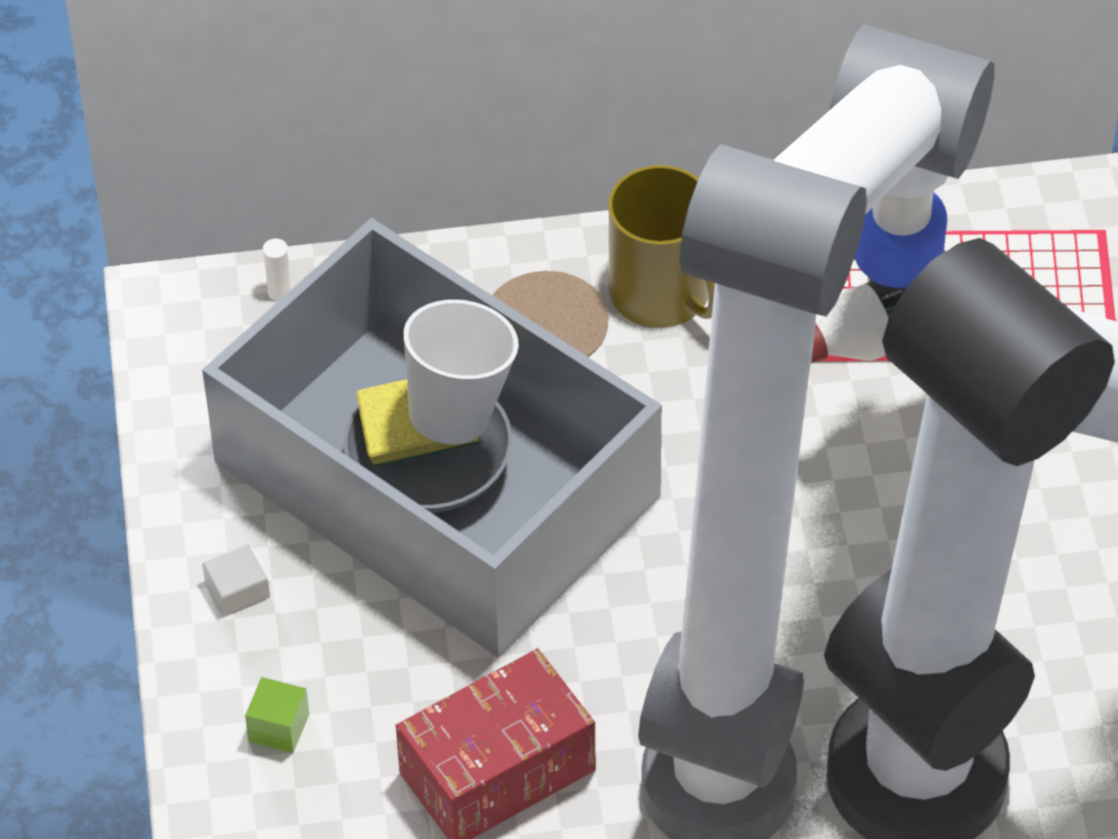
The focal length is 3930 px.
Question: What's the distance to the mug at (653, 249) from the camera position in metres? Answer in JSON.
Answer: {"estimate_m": 3.16}

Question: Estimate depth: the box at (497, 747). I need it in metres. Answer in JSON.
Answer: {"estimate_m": 2.91}

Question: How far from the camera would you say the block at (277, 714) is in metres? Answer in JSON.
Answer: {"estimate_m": 2.97}

